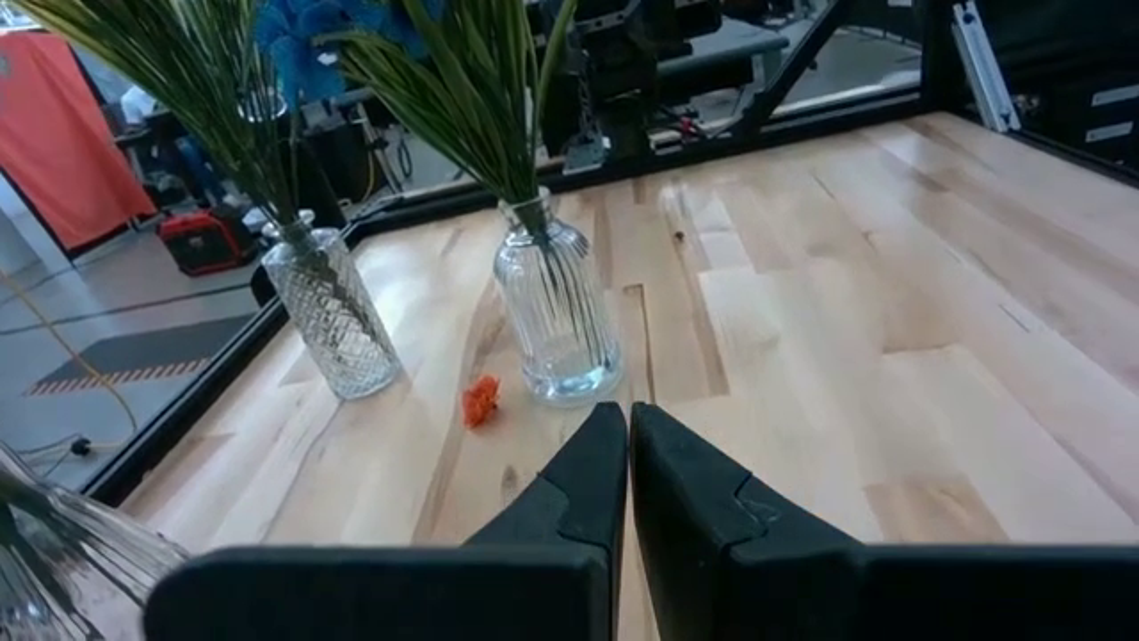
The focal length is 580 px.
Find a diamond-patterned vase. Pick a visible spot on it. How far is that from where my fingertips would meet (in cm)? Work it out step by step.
Where the fingertips would meet: at (628, 426), depth ≈ 11.0 cm
Diamond-patterned vase: at (310, 267), depth ≈ 38.0 cm
Ahead = object depth - fingertip depth = 38.0 - 11.0 = 27.0 cm
Right of the fingertips ≈ -18.5 cm
Down from the fingertips ≈ -5.7 cm
Distance = sqrt(ahead^2 + right^2 + down^2) = sqrt(27.0^2 + (-18.5)^2 + (-5.7)^2) = 33.2 cm
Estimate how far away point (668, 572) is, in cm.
7.7
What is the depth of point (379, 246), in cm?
71.3
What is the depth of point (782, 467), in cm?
27.8
